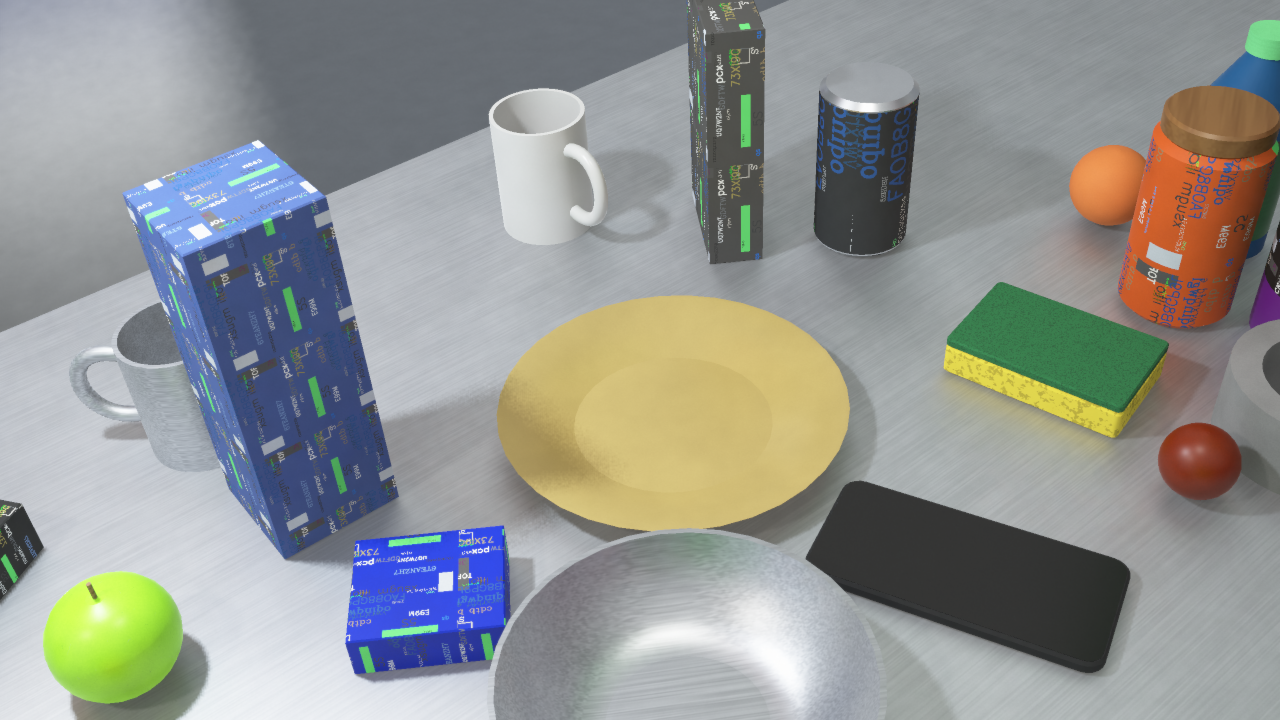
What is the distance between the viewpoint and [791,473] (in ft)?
2.411

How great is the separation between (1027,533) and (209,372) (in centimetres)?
44.0

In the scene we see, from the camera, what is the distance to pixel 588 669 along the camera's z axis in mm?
646

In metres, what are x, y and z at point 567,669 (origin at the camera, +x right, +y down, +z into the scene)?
(-0.036, 0.153, 0.640)

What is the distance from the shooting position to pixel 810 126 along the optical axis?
41.81 inches

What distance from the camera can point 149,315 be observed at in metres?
0.779

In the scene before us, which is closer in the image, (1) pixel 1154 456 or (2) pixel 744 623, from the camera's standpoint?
(2) pixel 744 623

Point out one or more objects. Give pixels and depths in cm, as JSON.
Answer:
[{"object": "box", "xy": [428, 599], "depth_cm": 66.3}]

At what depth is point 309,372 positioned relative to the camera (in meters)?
0.670

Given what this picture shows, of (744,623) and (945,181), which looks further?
(945,181)

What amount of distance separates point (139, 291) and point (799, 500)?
507 mm

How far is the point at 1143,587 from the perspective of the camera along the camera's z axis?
2.226 ft

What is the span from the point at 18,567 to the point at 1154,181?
0.703 m

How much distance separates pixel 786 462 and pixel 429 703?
0.243 m

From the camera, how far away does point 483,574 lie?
674 mm

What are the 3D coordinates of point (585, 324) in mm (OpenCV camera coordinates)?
(-36, -23, 845)

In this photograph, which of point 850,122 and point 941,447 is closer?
point 941,447

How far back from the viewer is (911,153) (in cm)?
87.9
